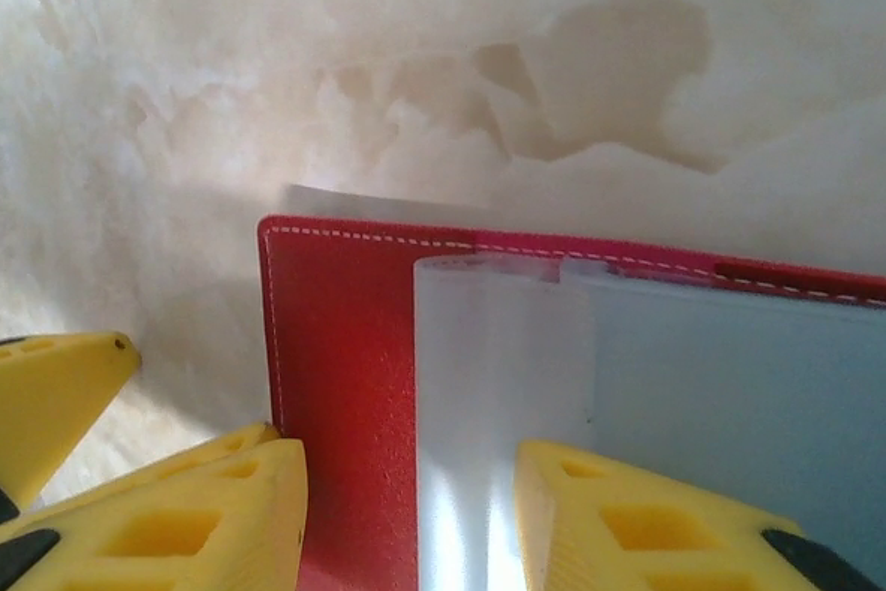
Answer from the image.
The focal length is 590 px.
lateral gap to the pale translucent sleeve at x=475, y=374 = 1.4 centimetres right
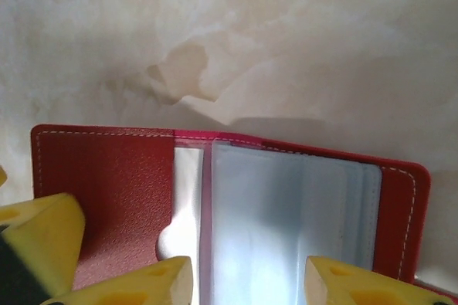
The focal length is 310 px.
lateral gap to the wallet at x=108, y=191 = 5.8 centimetres left
